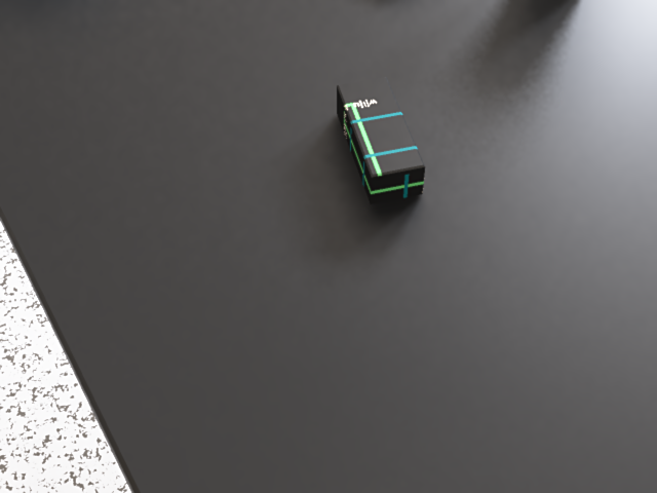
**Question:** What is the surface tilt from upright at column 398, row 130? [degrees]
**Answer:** 90

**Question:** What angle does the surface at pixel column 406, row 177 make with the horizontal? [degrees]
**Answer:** 90

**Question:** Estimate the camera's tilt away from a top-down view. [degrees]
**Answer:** 39

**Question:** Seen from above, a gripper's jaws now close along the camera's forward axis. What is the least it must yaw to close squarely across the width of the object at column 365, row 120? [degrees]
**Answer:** 76

